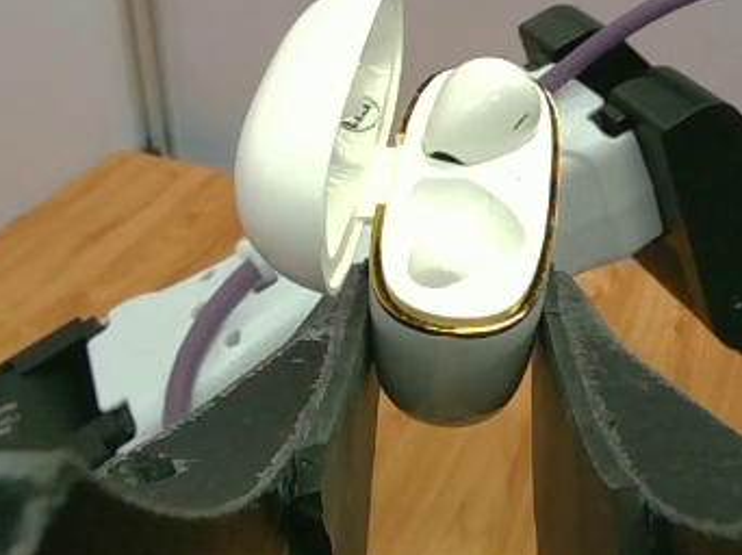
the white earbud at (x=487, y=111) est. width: 1.4cm
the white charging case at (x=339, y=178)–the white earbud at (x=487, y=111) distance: 2.2cm
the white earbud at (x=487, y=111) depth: 12.8cm
